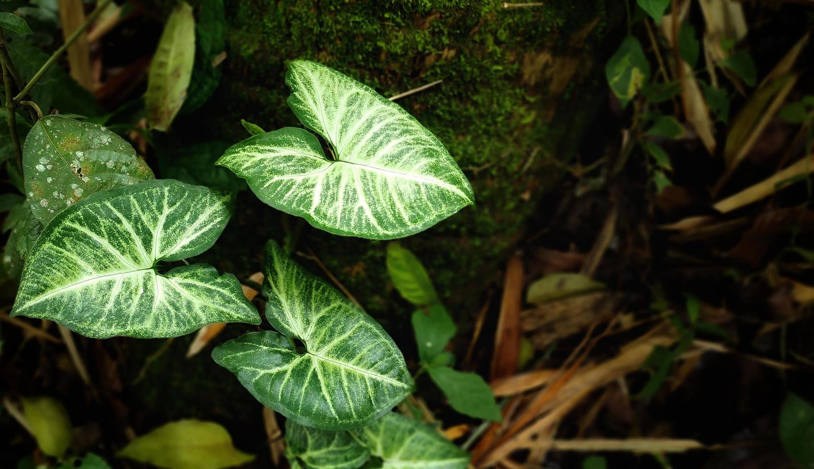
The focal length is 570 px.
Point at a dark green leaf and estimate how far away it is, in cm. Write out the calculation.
Position in the image: (197, 164)
Edge pixels: (155, 150), (245, 182)
Size in pixels = sqrt((245 - 155)**2 + (182 - 150)**2) = 96 px
Real size ~ 4.7 cm
Distance from the camera = focal length * real size / size in pixels = 570 * 4.7 / 96 = 27.9 cm
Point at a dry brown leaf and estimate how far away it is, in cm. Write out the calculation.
Position in the image: (220, 327)
Edge pixels: (186, 357), (262, 273)
Size in pixels = sqrt((262 - 186)**2 + (357 - 273)**2) = 113 px
Real size ~ 6.3 cm
Distance from the camera = focal length * real size / size in pixels = 570 * 6.3 / 113 = 31.8 cm
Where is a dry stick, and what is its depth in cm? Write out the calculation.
Position in the image: (74, 353)
Edge pixels: (60, 324), (89, 385)
Size in pixels = sqrt((89 - 60)**2 + (385 - 324)**2) = 68 px
Real size ~ 4.1 cm
Distance from the camera = focal length * real size / size in pixels = 570 * 4.1 / 68 = 34.4 cm
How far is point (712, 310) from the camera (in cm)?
38.3
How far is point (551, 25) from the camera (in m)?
0.28
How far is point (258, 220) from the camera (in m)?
0.30
